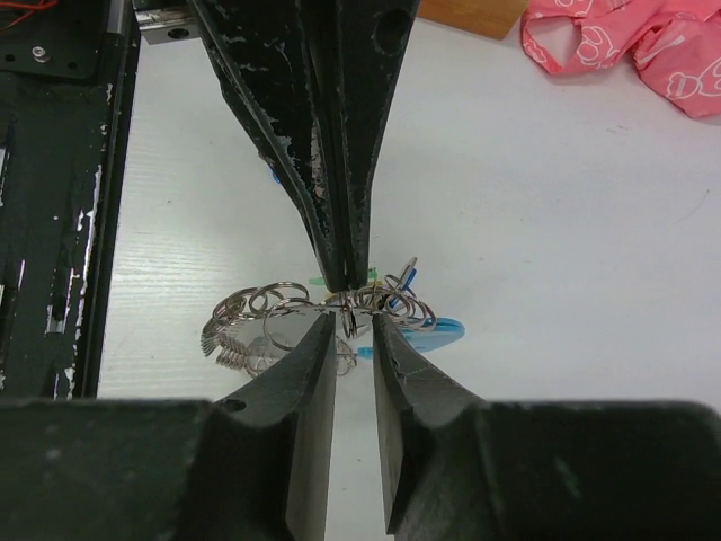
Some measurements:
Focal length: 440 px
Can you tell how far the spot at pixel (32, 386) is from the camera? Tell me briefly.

It's about 10.7 inches away.

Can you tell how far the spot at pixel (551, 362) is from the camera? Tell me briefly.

It's about 14.1 inches away.

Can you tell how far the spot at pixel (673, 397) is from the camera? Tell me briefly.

It's about 14.8 inches away.

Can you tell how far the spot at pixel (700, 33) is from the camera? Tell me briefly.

It's about 16.5 inches away.

